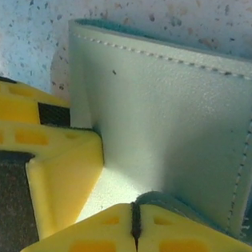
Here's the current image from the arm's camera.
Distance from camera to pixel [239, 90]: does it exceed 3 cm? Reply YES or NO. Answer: YES
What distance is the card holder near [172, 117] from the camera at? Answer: 8.8 cm
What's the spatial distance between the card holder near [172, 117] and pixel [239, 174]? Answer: 2.3 cm
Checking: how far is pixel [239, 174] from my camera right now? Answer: 7.9 cm
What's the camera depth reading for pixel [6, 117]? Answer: 12.2 cm
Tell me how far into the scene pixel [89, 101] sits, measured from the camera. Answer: 11.2 cm
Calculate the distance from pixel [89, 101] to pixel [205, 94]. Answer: 4.7 cm
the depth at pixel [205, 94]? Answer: 7.8 cm
